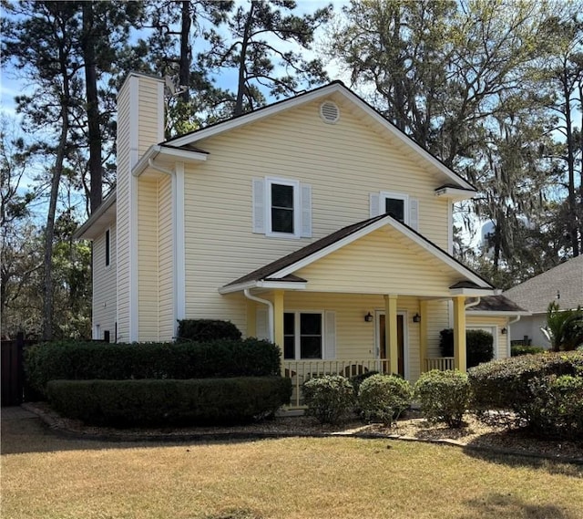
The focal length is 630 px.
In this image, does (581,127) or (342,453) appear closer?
(342,453)

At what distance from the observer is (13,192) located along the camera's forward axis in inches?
1160

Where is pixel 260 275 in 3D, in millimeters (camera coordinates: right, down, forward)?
(-639, 315, 12898)

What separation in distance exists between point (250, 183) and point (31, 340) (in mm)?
7786

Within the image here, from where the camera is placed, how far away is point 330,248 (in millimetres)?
12844

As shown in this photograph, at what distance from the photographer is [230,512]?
5.85 meters

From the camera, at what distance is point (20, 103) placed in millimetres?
26359

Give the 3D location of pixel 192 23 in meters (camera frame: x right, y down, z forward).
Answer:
(-4.61, -11.00, 29.58)

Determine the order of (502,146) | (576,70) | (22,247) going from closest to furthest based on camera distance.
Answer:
(502,146) < (22,247) < (576,70)

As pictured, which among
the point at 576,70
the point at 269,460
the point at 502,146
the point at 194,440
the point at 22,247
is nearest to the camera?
the point at 269,460

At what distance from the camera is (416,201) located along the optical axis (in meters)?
16.6

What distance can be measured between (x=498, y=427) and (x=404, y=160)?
339 inches

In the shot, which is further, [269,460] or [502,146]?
[502,146]

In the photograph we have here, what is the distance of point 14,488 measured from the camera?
6812 mm

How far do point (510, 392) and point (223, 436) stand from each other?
443cm

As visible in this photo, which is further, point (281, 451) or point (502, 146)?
point (502, 146)

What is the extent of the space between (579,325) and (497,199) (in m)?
12.2

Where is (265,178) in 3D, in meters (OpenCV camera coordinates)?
(-0.60, -1.88, 14.70)

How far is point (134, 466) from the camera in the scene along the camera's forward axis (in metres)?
7.71

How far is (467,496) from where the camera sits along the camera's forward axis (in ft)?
20.9

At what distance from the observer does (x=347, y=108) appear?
16016 millimetres

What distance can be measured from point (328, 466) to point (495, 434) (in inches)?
123

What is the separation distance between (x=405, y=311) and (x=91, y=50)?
1699cm
